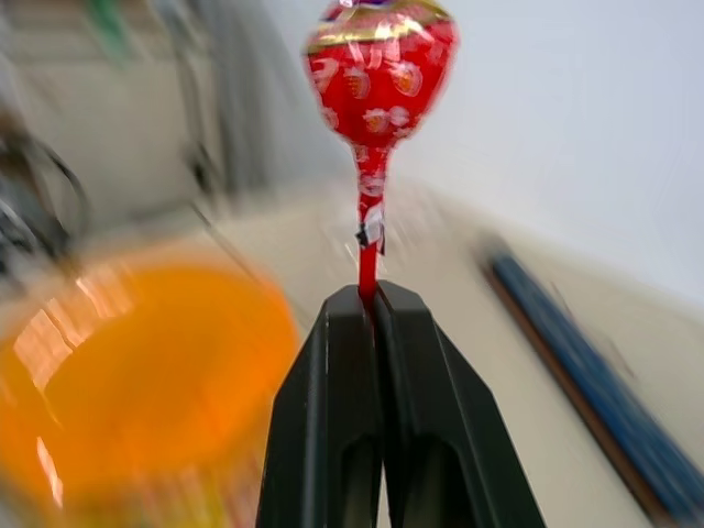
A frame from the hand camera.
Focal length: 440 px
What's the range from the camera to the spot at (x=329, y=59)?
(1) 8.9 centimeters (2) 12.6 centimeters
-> 1
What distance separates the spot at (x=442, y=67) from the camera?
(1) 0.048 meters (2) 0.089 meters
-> 2
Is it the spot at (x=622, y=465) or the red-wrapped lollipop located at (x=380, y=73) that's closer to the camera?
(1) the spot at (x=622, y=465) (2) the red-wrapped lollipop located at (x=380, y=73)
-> 2
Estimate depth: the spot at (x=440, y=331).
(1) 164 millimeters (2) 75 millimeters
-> 2
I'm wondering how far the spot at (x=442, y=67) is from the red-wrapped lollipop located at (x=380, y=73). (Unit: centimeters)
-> 1.5 centimeters
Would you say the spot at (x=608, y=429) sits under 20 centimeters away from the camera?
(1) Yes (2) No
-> 2
